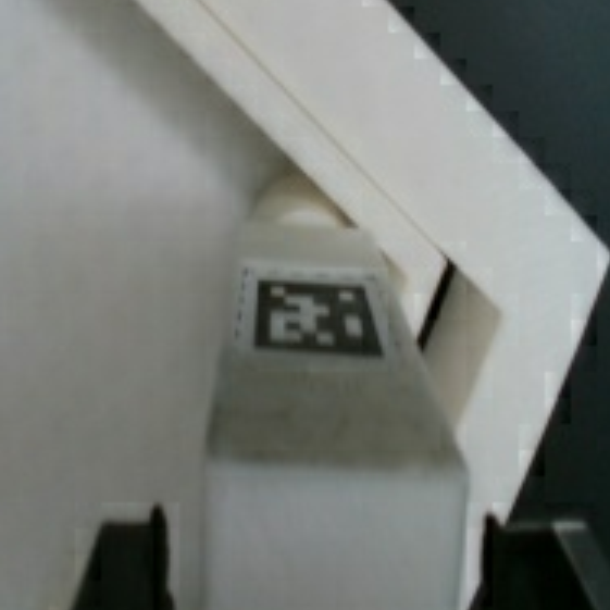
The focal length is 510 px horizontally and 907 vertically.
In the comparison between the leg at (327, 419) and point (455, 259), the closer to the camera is the leg at (327, 419).
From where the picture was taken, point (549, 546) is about 3 inches away.
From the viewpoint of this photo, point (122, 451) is 6 inches away.
